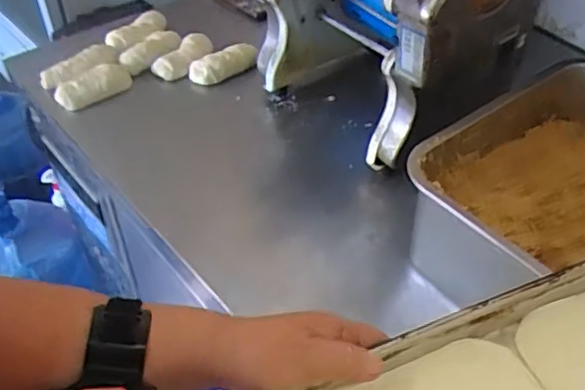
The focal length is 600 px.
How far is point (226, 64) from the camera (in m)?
0.929
